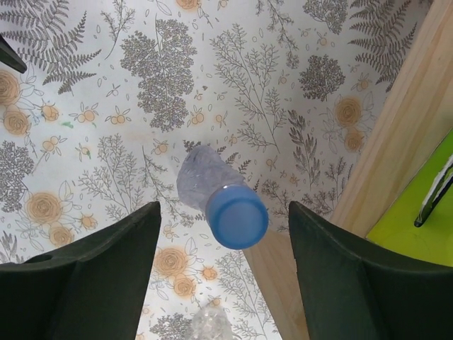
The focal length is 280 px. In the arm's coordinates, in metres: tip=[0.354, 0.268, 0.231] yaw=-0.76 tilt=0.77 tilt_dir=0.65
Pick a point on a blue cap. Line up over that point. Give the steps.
Blue cap: pixel (236, 212)
Where the gripper would land: (224, 208)
Gap right in the picture ≈ 0.006 m
Gap up in the picture ≈ -0.001 m
Picture right, in the arm's axes = (cos(yaw), sin(yaw)) = (cos(-0.76), sin(-0.76)) = (0.725, -0.689)
Picture up, in the arm's axes = (-sin(yaw), cos(yaw)) = (0.689, 0.725)
Move = gap right × picture right + gap up × picture up = 0.006 × (0.725, -0.689) + (-0.001) × (0.689, 0.725) = (0.004, -0.005) m
Goal = tip + move = (0.354, 0.268) + (0.004, -0.005) = (0.358, 0.263) m
Length of the move = √(0.004² + (-0.005)²) = 0.006 m
Lined up before the move (within 0.02 m)? 0.006 < 0.02, so yes
